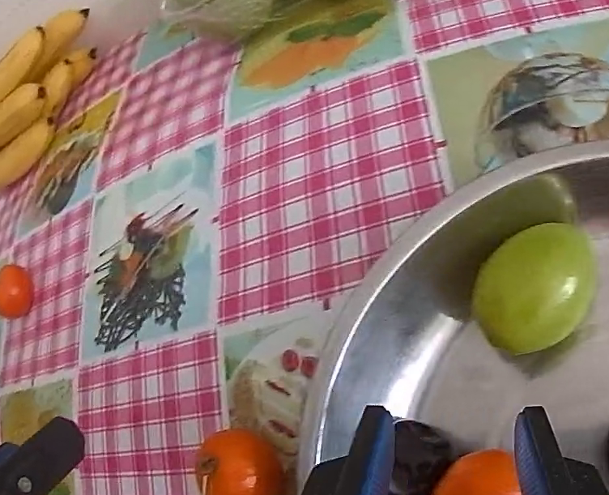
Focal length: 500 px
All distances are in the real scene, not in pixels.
Pixel (x=521, y=138) is how far from pixel (x=151, y=182)? Answer in a sentence.
The distance from pixel (x=151, y=182) to pixel (x=521, y=138) is 9.0 inches.

Estimate the camera's range to pixel (x=459, y=46). Answer in a sentence.
The distance from the camera to pixel (x=459, y=46) comes out to 9.6 inches.

I'm wondering how far pixel (x=278, y=490) is from pixel (x=146, y=243). Answer in a sentence.
The direct distance between pixel (x=146, y=243) and pixel (x=278, y=490) works out to 6.8 inches.

Need the closer of pixel (x=521, y=138) and pixel (x=146, y=243) to the camera. Answer in a sentence.
Weighing pixel (x=521, y=138) against pixel (x=146, y=243) for camera distance, the nearer is pixel (x=521, y=138).

